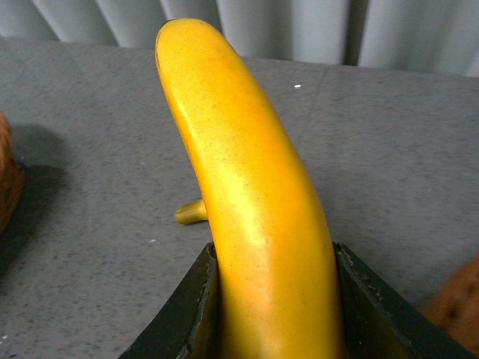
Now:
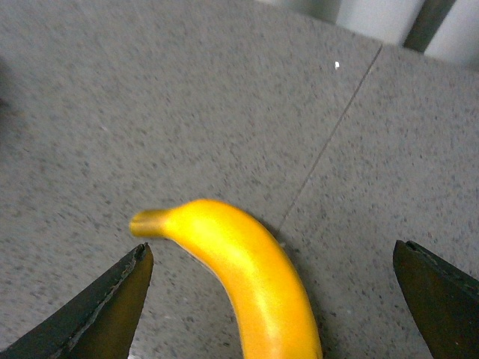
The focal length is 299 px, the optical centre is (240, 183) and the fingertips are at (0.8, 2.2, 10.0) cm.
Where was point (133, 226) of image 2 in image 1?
[178, 216]
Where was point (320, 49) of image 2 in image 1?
[283, 79]
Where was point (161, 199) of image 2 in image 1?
[192, 199]
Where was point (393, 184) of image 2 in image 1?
[352, 154]
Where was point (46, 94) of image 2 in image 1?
[95, 150]
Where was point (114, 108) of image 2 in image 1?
[146, 148]
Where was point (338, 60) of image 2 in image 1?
[297, 83]
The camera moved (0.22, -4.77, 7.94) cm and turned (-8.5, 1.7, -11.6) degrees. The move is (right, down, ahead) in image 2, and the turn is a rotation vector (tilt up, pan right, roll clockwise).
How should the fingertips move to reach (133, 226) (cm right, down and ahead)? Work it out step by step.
Same point in image 1: (178, 216)
Lens distortion: small
Without the rotation = (178, 216) rotated by (8.5, -1.7, 11.6) degrees = (168, 158)
Disparity in y = 158 - 226 = -68 px
Pixels from centre = 158 - 183 = -25 px
Depth = (focal length * move down - pixels from centre * move ahead) / disparity = (299 * (-4.77) - (-25) * 7.94) / (-68) = (-1426.23 - (-198.5)) / (-68) = -1227.73 / (-68) = 18.1 cm
Right of the camera = (x - centre x) * depth / focal length = (133 - 240) * 18.1 / 299 = -6.5 cm
Down from the camera = (y - centre y) * depth / focal length = (226 - 183) * 18.1 / 299 = 2.6 cm
From the fingertips = (right, down, depth) - fingertips = (-6.5, 2.6, 18.1) - (0.8, 2.2, 10.0) = (-7.3, 0.4, 8.1) cm
Between the fingers? no
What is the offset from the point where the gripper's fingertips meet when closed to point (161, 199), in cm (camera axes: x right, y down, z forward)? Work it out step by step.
Same point in image 1: (192, 199)
Lens distortion: small
Without the rotation = (192, 199) rotated by (8.5, -1.7, 11.6) degrees = (185, 144)
Disparity in y = 144 - 199 = -55 px
Pixels from centre = 144 - 183 = -39 px
Depth = (focal length * move down - pixels from centre * move ahead) / disparity = (299 * (-4.77) - (-39) * 7.94) / (-55) = (-1426.23 - (-309.66)) / (-55) = -1116.57 / (-55) = 20.3 cm
Right of the camera = (x - centre x) * depth / focal length = (161 - 240) * 20.3 / 299 = -5.4 cm
Down from the camera = (y - centre y) * depth / focal length = (199 - 183) * 20.3 / 299 = 1.1 cm
From the fingertips = (right, down, depth) - fingertips = (-5.4, 1.1, 20.3) - (0.8, 2.2, 10.0) = (-6.2, -1.1, 10.3) cm
Between the fingers? no
